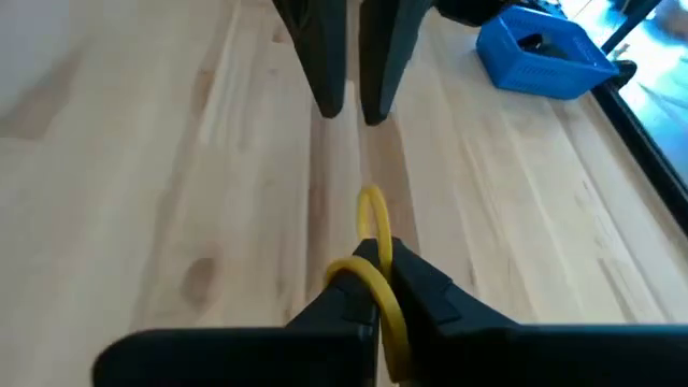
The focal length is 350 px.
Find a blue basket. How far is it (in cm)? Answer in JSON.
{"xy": [524, 71], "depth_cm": 41.1}
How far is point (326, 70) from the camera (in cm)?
12.0
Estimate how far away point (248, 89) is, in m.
0.32
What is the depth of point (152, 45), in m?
0.31
